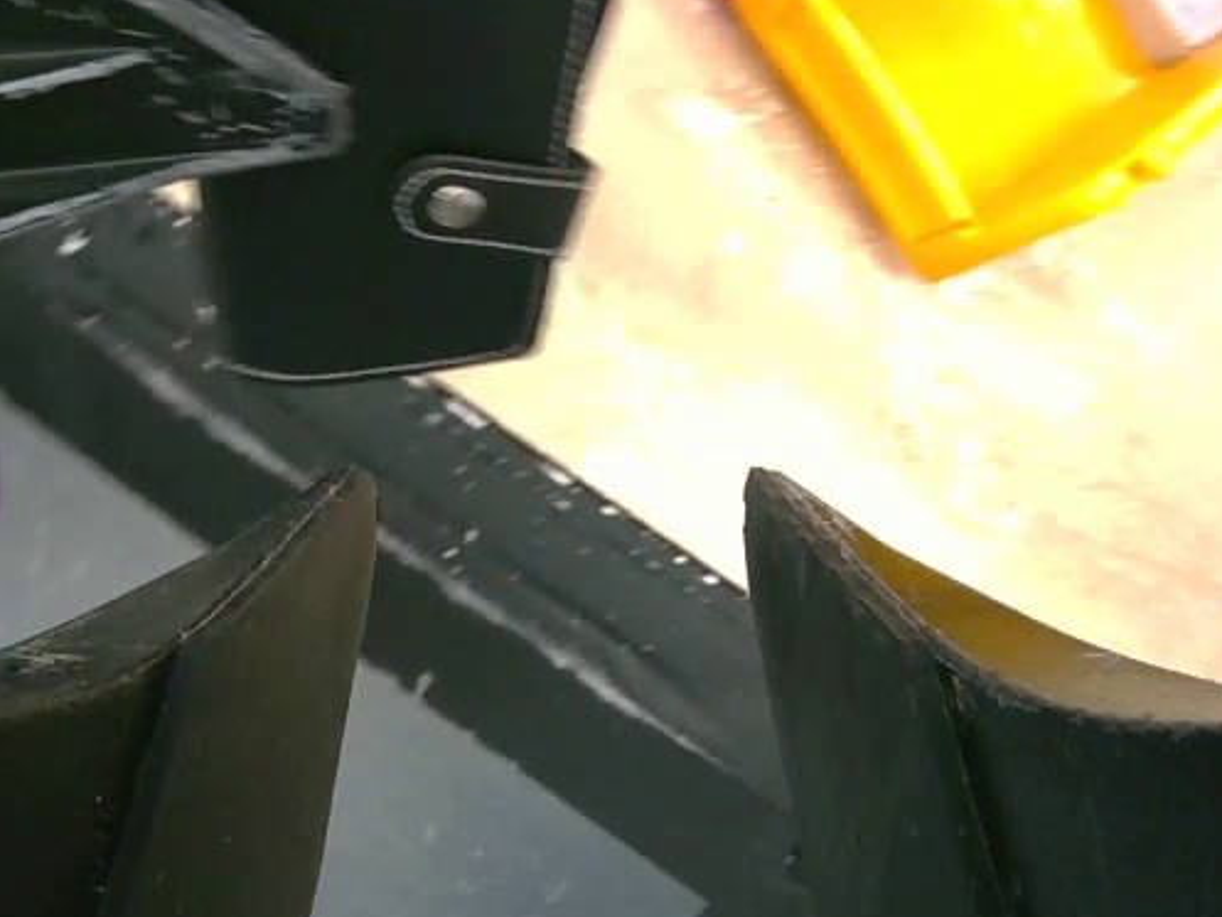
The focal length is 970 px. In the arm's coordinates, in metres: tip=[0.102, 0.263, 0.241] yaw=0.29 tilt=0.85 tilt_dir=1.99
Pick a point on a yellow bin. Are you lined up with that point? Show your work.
Yellow bin: pixel (942, 20)
Where the gripper would land if lowered vertically: (648, 404)
Error right in the image ≈ 0.105 m
Error up in the image ≈ 0.140 m
Image right, in the arm's axes = (cos(yaw), sin(yaw)) = (cos(0.29), sin(0.29)) = (0.958, 0.286)
Image up, in the arm's axes = (-sin(yaw), cos(yaw)) = (-0.286, 0.958)
Move = error right × image right + error up × image up = 0.105 × (0.958, 0.286) + 0.140 × (-0.286, 0.958) = (0.061, 0.164) m
New position = tip + move = (0.102, 0.263) + (0.061, 0.164) = (0.163, 0.427) m
Distance to move = √(0.061² + 0.164²) = 0.175 m
Lined up (within 0.02 m)? 0.175 ≥ 0.02, so no
